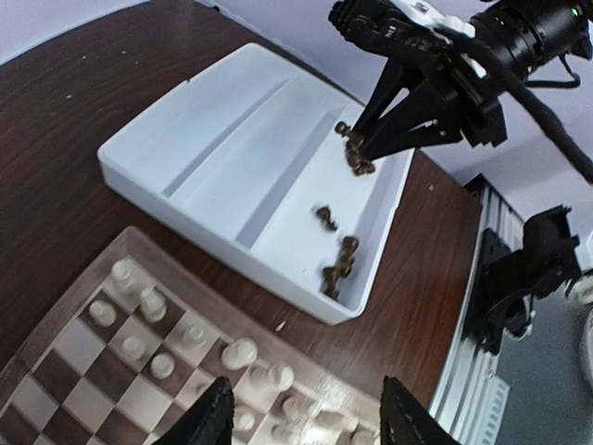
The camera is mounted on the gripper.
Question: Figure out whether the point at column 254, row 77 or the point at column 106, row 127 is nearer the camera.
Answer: the point at column 106, row 127

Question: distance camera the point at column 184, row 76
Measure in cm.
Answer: 35.6 cm

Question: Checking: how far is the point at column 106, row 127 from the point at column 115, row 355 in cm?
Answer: 24.0 cm

